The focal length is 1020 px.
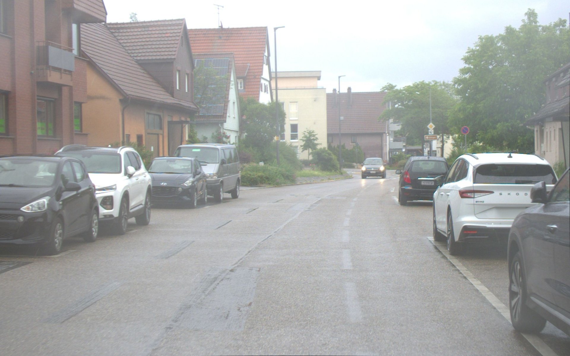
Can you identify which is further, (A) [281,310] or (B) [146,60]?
(B) [146,60]

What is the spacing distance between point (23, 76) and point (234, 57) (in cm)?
4185

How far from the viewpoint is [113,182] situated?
18.9 metres

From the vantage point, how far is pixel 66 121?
35141mm

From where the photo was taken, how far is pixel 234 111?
226ft

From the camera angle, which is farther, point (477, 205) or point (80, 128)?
point (80, 128)

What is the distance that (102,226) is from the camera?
695 inches

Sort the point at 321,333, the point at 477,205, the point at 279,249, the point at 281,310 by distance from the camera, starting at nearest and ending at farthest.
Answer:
the point at 321,333, the point at 281,310, the point at 477,205, the point at 279,249

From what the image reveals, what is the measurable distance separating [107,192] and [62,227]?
11.4ft

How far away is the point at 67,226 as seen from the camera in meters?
15.3

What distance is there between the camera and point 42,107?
3256 cm

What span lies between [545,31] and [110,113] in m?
29.1

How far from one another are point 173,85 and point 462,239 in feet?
128

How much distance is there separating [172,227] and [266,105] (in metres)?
53.5

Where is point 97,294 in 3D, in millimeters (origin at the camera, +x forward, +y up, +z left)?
(11379, -1339, 2073)

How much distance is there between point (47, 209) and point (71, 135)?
2071 cm

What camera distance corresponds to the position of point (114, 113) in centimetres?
4289

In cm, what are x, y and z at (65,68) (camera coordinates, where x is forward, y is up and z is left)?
(3519, 363, 754)

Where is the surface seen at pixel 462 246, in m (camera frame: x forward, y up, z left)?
(15.55, -1.10, -2.74)

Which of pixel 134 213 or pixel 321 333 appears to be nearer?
pixel 321 333

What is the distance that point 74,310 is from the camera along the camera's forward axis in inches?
402

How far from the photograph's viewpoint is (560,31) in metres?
57.9

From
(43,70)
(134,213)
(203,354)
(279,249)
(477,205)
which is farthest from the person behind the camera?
(43,70)
